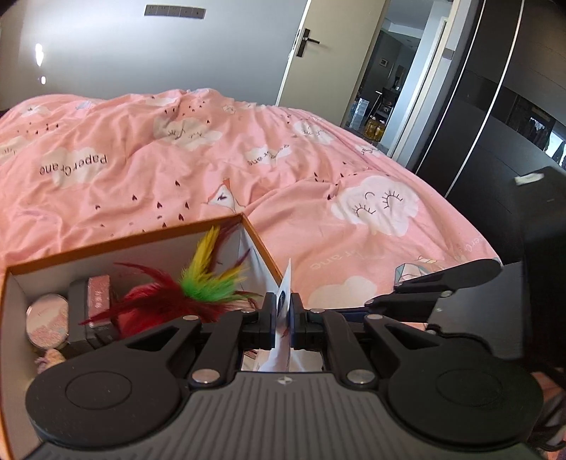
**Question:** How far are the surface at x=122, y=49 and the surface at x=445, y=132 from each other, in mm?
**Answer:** Roughly 2407 mm.

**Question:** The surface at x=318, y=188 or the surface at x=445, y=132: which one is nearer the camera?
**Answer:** The surface at x=318, y=188.

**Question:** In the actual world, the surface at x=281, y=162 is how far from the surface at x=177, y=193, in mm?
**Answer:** Roughly 297 mm.

